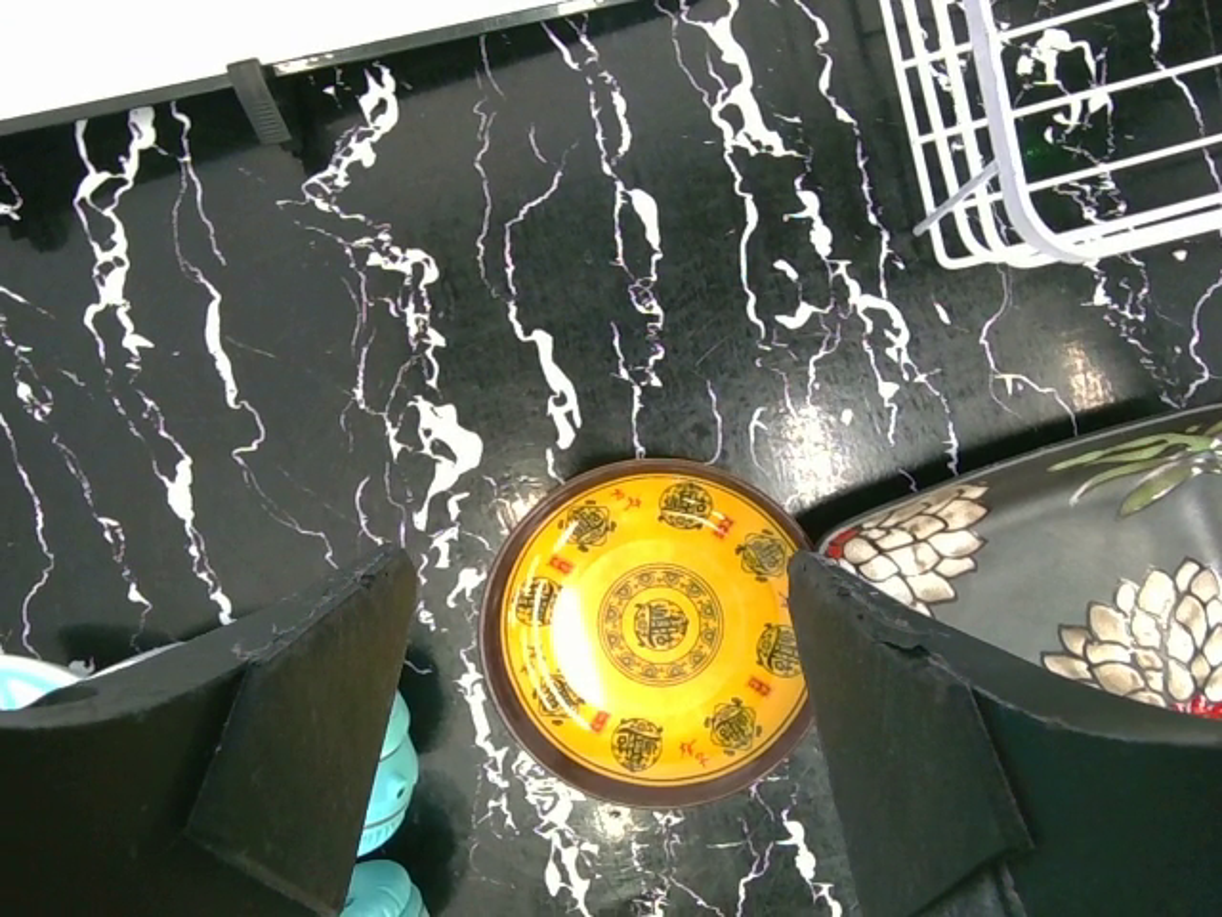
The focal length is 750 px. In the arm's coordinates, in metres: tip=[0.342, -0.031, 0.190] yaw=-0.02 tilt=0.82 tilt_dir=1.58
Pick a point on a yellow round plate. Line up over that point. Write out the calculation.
Yellow round plate: at (638, 644)
Spot straight below the gripper: (622, 493)
Gap right in the picture ≈ 0.007 m
Gap up in the picture ≈ -0.067 m
Picture right, in the arm's axes = (cos(yaw), sin(yaw)) = (cos(-0.02), sin(-0.02)) = (1.000, -0.020)
Picture up, in the arm's axes = (-sin(yaw), cos(yaw)) = (0.020, 1.000)
Move = gap right × picture right + gap up × picture up = 0.007 × (1.000, -0.020) + (-0.067) × (0.020, 1.000) = (0.006, -0.067) m
New position = tip + move = (0.342, -0.031) + (0.006, -0.067) = (0.348, -0.098) m
Length of the move = √(0.006² + (-0.067)²) = 0.067 m
Already lined up (within 0.02 m)? 0.067 ≥ 0.02, so no
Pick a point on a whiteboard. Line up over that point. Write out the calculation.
Whiteboard: at (79, 52)
Spot straight below the gripper: (622, 493)
Gap right in the picture ≈ -0.208 m
Gap up in the picture ≈ 0.168 m
Picture right, in the arm's axes = (cos(yaw), sin(yaw)) = (cos(-0.02), sin(-0.02)) = (1.000, -0.020)
Picture up, in the arm's axes = (-sin(yaw), cos(yaw)) = (0.020, 1.000)
Move = gap right × picture right + gap up × picture up = -0.208 × (1.000, -0.020) + 0.168 × (0.020, 1.000) = (-0.205, 0.172) m
New position = tip + move = (0.342, -0.031) + (-0.205, 0.172) = (0.137, 0.141) m
Length of the move = √((-0.205)² + 0.172²) = 0.268 m
Already lined up (within 0.02 m)? 0.268 ≥ 0.02, so no
